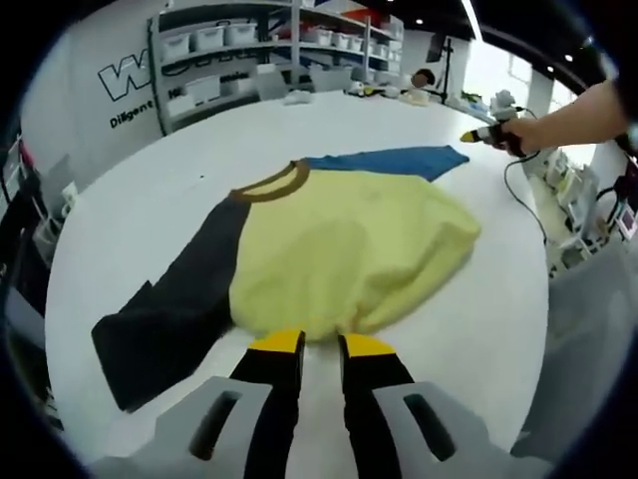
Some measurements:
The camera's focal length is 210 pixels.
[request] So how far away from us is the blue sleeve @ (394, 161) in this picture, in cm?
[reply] 37.6 centimetres.
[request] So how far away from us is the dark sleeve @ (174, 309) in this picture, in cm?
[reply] 15.9 centimetres.
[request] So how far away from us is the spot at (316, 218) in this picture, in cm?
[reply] 25.3 centimetres.
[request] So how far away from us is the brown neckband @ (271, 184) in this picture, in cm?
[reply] 30.8 centimetres.
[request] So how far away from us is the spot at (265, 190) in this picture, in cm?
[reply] 29.6 centimetres.
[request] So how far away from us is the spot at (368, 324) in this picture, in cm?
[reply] 16.1 centimetres.
